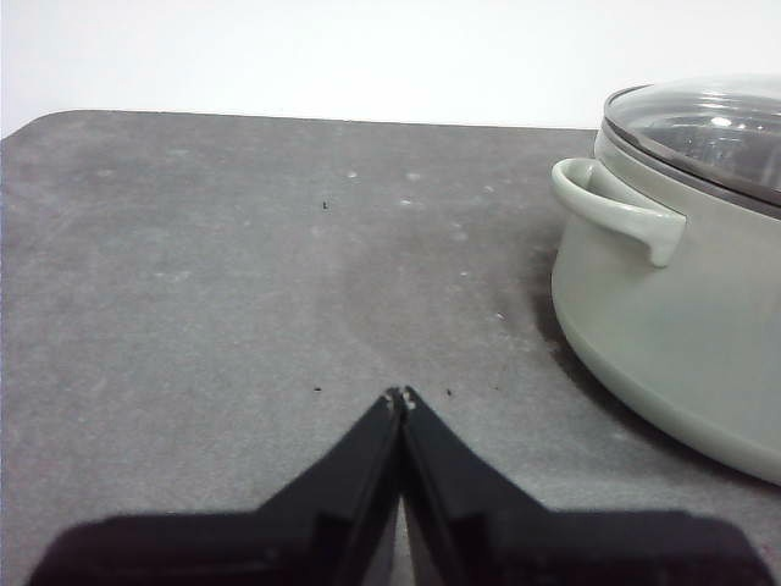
Which side of the lid is its far side from the gripper, left or right, as the camera sees it?
right
To group a napkin with the lid, which side of the photo, right or left, should it be placed on?
right
